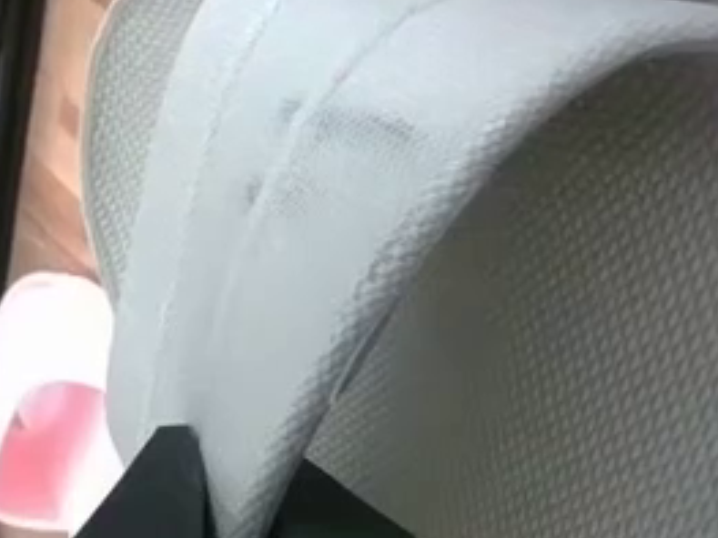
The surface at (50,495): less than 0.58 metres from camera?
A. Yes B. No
A
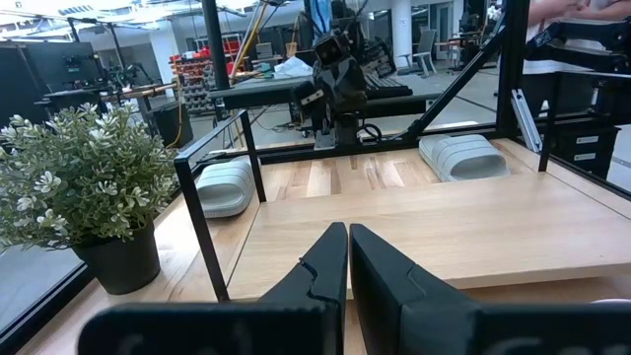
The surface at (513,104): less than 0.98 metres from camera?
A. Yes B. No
A
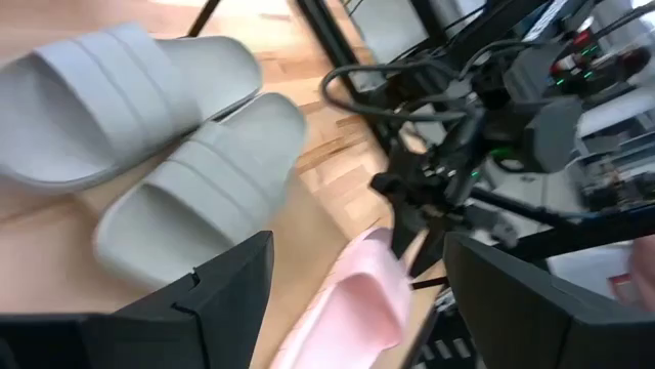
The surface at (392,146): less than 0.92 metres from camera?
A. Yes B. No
A
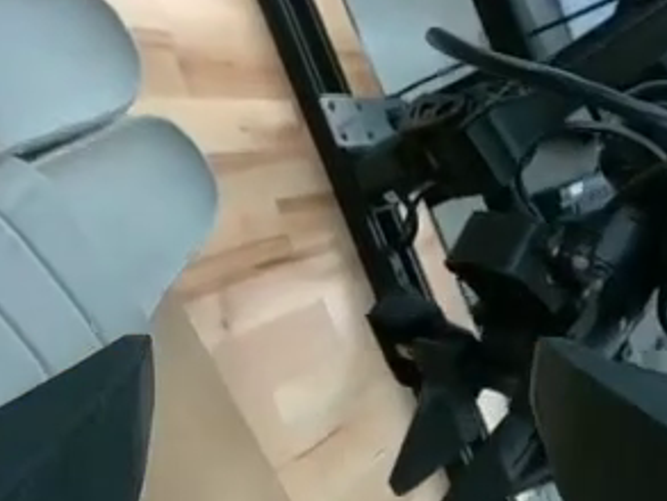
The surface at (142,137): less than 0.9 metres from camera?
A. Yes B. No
A
